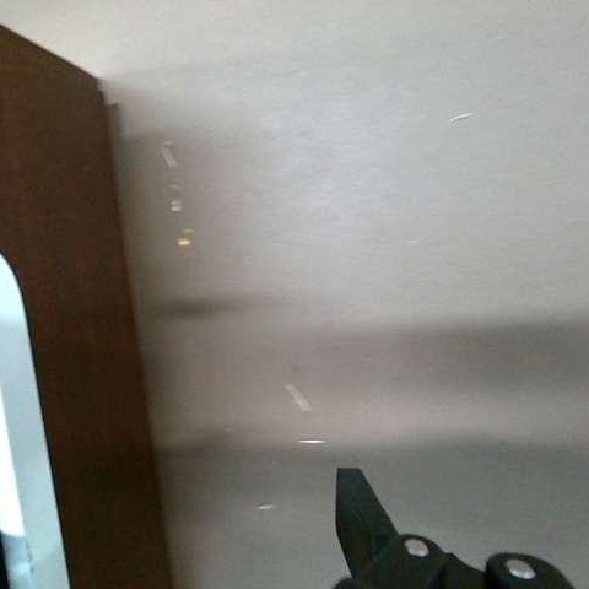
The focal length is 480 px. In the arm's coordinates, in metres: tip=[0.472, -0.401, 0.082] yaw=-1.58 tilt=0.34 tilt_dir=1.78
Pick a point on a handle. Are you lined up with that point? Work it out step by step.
Handle: pixel (3, 393)
Spot straight below the gripper: (264, 391)
Gap right in the image ≈ -0.026 m
Gap up in the image ≈ 0.048 m
Image right, in the arm's axes = (cos(yaw), sin(yaw)) = (cos(-1.58), sin(-1.58)) = (-0.009, -1.000)
Image up, in the arm's axes = (-sin(yaw), cos(yaw)) = (1.000, -0.009)
Move = gap right * image right + gap up * image up = -0.026 * (-0.009, -1.000) + 0.048 * (1.000, -0.009) = (0.048, 0.026) m
Target = tip + move = (0.472, -0.401) + (0.048, 0.026) = (0.520, -0.375) m
Length of the move = sqrt(0.048^2 + 0.026^2) = 0.055 m
Lined up (within 0.02 m)? 0.055 >= 0.02, so no
